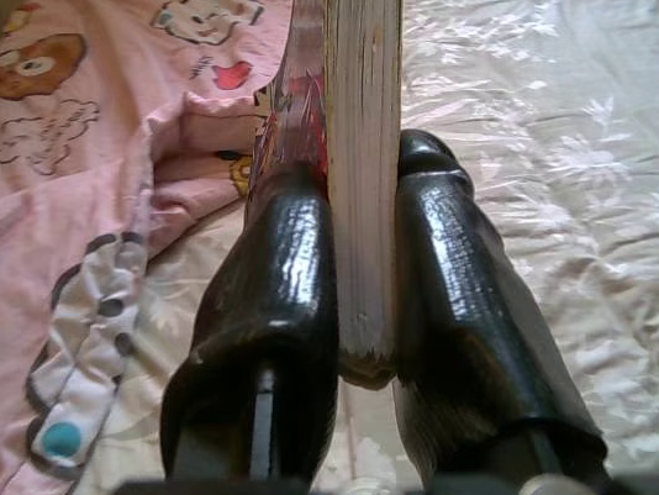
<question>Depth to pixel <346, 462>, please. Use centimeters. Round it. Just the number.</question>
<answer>38</answer>
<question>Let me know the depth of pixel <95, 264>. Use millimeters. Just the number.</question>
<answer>434</answer>
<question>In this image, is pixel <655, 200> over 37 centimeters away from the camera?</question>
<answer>yep</answer>
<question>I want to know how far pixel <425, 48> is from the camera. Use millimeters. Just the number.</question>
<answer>762</answer>
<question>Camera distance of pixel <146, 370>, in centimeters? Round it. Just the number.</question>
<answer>44</answer>
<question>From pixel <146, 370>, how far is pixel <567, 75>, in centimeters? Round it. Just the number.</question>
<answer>65</answer>
